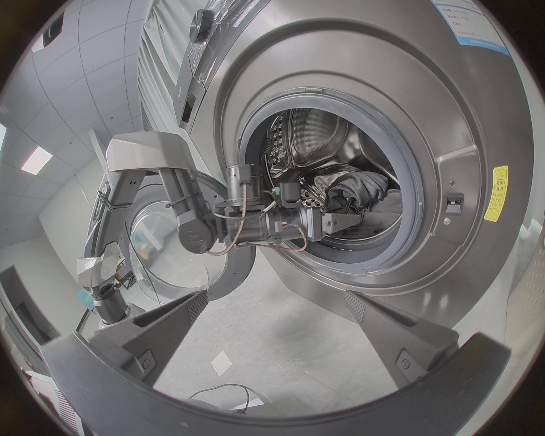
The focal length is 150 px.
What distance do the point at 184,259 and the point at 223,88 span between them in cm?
42.7

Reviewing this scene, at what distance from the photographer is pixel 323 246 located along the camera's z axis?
1.128 ft

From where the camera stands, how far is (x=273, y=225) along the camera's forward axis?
21.8 centimetres

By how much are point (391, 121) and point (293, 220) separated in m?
0.17

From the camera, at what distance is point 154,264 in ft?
1.21

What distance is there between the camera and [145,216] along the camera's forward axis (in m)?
0.32

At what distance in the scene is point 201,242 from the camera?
0.20m

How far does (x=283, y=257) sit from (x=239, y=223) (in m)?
0.25

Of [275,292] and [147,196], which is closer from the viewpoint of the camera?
[147,196]

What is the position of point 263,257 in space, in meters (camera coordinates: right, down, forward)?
(-0.061, 0.266, 0.969)

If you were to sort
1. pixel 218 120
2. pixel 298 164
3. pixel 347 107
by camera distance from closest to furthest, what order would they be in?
pixel 347 107 < pixel 218 120 < pixel 298 164

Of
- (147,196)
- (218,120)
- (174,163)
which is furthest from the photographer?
(147,196)

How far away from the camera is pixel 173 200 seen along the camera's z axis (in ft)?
0.60

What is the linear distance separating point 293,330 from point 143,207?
64.0cm

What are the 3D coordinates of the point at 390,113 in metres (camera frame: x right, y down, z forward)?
(0.103, -0.091, 0.089)

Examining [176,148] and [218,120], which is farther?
[218,120]

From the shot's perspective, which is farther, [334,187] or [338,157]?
[338,157]

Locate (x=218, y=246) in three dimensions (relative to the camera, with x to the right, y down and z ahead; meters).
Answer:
(-0.144, 0.076, 0.376)

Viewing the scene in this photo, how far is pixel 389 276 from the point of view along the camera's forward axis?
0.19 meters

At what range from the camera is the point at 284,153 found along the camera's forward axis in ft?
1.71

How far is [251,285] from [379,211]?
2.445ft

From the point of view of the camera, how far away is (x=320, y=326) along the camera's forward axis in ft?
1.46

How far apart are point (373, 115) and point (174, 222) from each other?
17.10 inches
